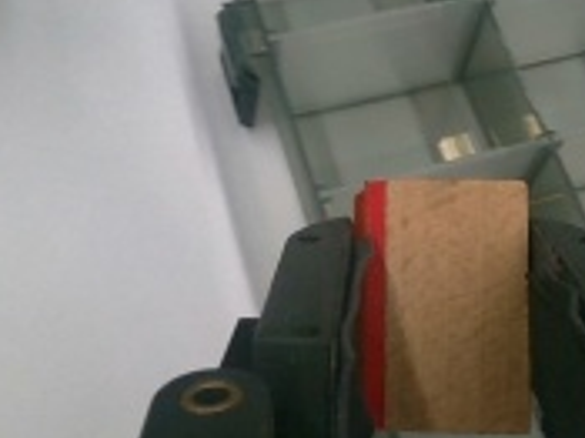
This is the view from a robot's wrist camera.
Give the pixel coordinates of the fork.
No fork visible.
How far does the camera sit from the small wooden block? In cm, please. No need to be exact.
Around 8cm.
